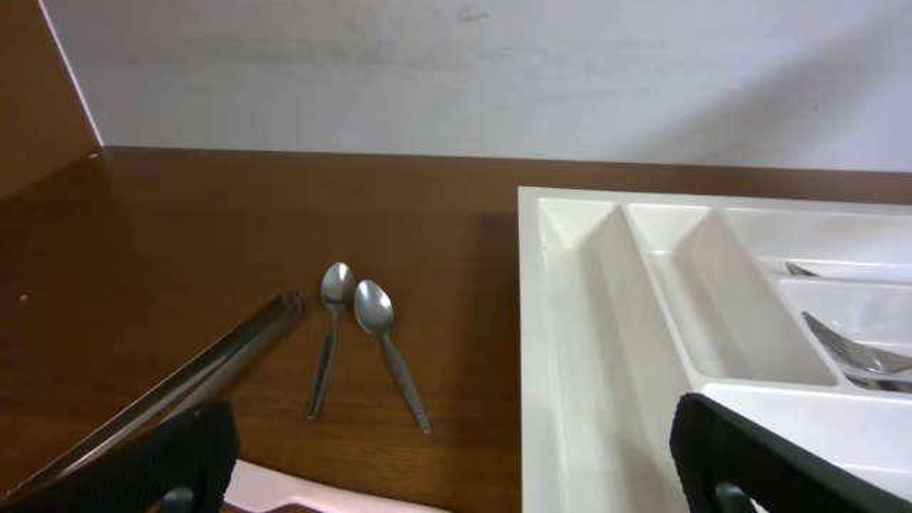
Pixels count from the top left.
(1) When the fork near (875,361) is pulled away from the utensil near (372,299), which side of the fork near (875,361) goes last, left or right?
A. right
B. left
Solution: B. left
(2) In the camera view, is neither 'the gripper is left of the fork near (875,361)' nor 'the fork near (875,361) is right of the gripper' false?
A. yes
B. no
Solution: A. yes
